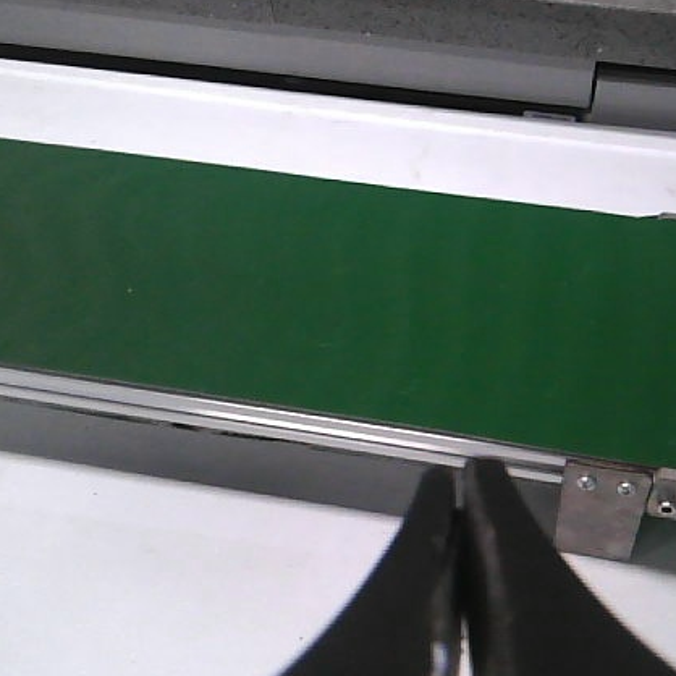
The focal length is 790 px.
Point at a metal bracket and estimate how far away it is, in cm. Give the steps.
Location: (602, 503)
Opposite edges: (560, 505), (640, 516)
Size in pixels = √((640 - 560)² + (516 - 505)²) = 81 px
Physical size ≈ 3.2 cm
Depth = focal length × physical size / size in pixels = 790 × 3.2 / 81 = 31.2 cm
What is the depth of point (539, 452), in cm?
31.1
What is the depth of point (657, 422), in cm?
31.8
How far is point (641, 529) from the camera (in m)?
0.36
